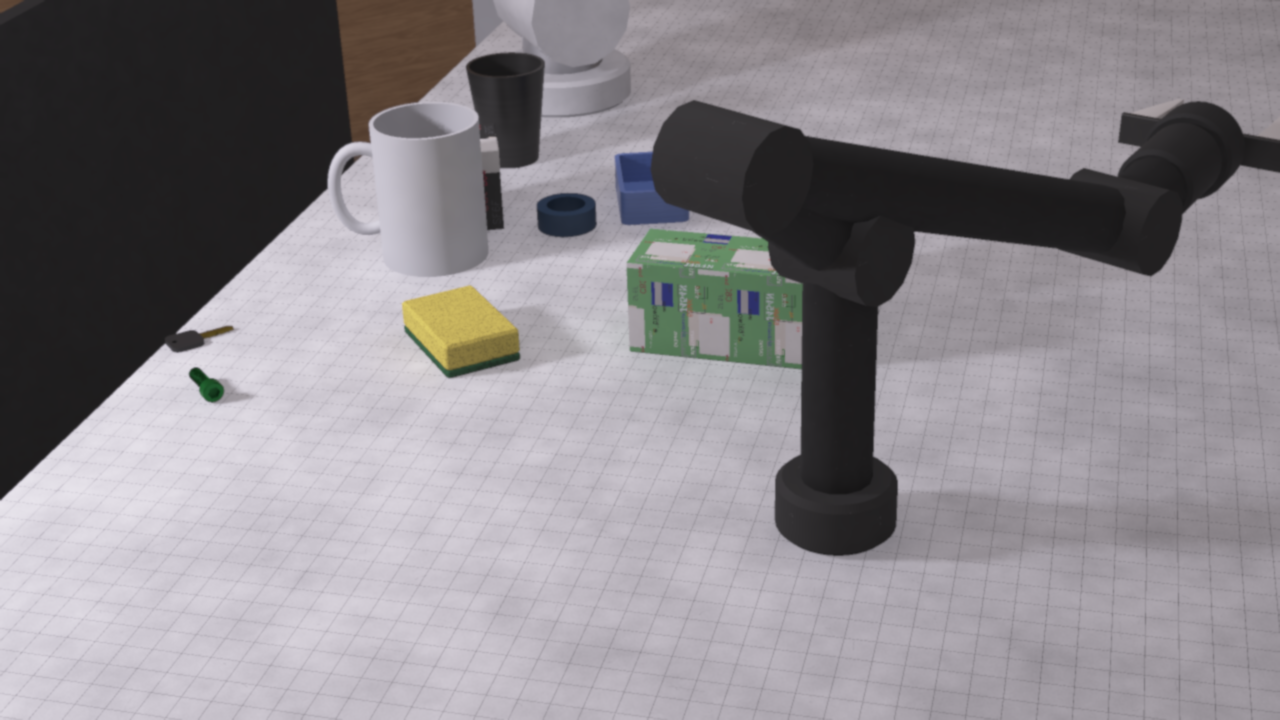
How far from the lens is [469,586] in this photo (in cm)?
104.3

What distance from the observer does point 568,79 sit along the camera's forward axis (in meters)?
1.722

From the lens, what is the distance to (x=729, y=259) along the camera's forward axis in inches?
49.66

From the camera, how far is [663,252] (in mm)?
1275

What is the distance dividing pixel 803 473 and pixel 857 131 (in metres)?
0.679

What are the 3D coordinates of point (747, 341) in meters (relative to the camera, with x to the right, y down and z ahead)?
(0.075, -0.013, 1.266)

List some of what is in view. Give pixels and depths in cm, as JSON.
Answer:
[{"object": "mug", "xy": [422, 188], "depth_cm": 138.6}, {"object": "tray", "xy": [641, 193], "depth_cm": 148.6}]

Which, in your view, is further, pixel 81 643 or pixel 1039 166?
pixel 1039 166

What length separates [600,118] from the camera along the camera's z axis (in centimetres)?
172.6

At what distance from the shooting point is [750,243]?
4.214 ft

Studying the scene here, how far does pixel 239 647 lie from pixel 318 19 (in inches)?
54.21

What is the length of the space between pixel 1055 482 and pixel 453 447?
383 millimetres

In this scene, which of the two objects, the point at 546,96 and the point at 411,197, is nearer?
the point at 411,197

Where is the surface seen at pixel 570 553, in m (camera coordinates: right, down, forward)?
(-0.041, 0.114, 1.070)

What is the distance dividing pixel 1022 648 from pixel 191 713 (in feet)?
1.446

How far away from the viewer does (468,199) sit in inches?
55.38

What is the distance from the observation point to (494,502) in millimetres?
1123

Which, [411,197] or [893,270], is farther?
[411,197]
